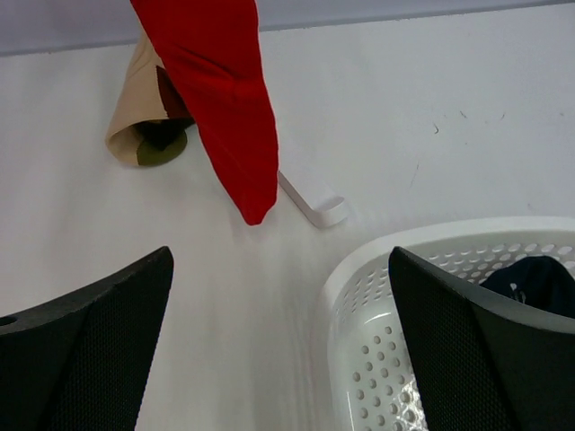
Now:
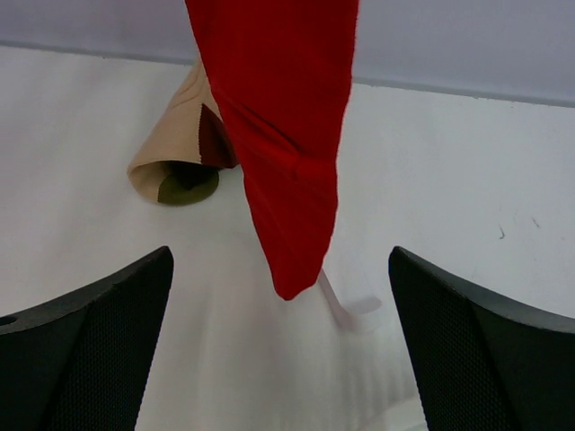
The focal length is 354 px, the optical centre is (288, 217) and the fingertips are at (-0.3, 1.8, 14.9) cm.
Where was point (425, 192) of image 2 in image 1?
[363, 108]
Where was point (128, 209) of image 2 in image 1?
[114, 177]
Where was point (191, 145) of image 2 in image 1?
[156, 104]
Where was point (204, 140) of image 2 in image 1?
[165, 97]
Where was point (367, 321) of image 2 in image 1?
[335, 214]
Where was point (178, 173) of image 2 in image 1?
[150, 137]
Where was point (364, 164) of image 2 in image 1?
[306, 95]
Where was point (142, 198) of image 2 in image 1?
[124, 164]
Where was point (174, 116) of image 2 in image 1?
[134, 83]
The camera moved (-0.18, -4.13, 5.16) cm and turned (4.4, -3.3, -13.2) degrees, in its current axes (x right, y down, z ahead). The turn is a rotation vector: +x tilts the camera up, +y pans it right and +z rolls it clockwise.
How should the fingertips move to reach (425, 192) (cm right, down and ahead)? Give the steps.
Same point in image 1: (363, 108)
Lens distortion: small
Corrected for the turn = (363, 108) rotated by (-4.4, 3.3, 13.2) degrees = (403, 158)
Shift in y = 158 - 192 = -34 px
Pixels from centre = 158 - 217 = -59 px
Depth = (focal length * move down - pixels from centre * move ahead) / shift = (354 * (-4.13) - (-59) * 5.16) / (-34) = (-1462.02 - (-304.44)) / (-34) = -1157.58 / (-34) = 34.0 cm
Right of the camera = (x - centre x) * depth / focal length = (425 - 288) * 34.0 / 354 = 13.2 cm
Down from the camera = (y - centre y) * depth / focal length = (192 - 217) * 34.0 / 354 = -2.4 cm
Offset = (right, down, depth) - fingertips = (13.2, -2.4, 34.0) - (-0.3, 1.8, 14.9) = (13.5, -4.2, 19.1) cm
Would the fingertips close on that exact spot? no
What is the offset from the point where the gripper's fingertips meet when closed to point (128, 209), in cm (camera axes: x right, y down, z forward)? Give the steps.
Same point in image 1: (114, 177)
Lens distortion: small
Corrected for the turn = (114, 177) rotated by (-4.4, 3.3, 13.2) degrees = (150, 170)
Shift in y = 170 - 209 = -39 px
Pixels from centre = 170 - 217 = -47 px
Depth = (focal length * move down - pixels from centre * move ahead) / shift = (354 * (-4.13) - (-47) * 5.16) / (-39) = (-1462.02 - (-242.52)) / (-39) = -1219.5 / (-39) = 31.3 cm
Right of the camera ~ -14.3 cm
Down from the camera ~ -0.7 cm
Offset = (right, down, depth) - fingertips = (-14.3, -0.7, 31.3) - (-0.3, 1.8, 14.9) = (-14.0, -2.5, 16.4) cm
Would the fingertips close on that exact spot? no
